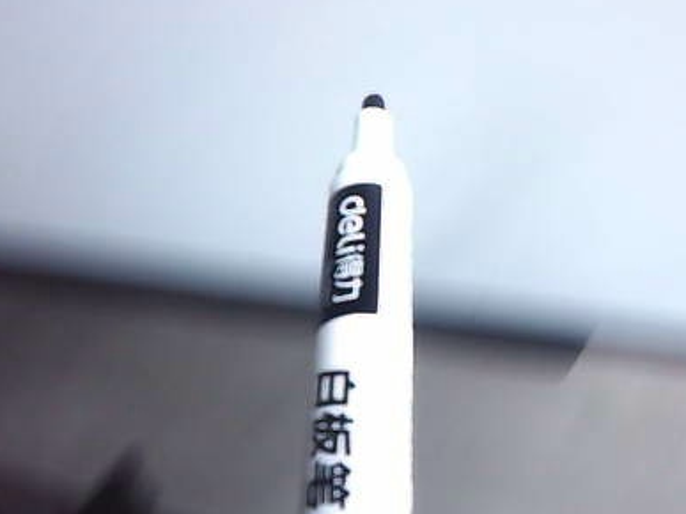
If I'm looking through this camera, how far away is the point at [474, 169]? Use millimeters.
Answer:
468 millimeters
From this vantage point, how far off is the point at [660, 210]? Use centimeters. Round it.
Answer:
42 centimeters
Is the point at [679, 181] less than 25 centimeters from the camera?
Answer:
Nope
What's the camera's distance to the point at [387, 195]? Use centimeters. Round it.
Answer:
12 centimeters
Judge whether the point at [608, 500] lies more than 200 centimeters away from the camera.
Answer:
Nope
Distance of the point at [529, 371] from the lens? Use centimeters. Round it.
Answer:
158 centimeters
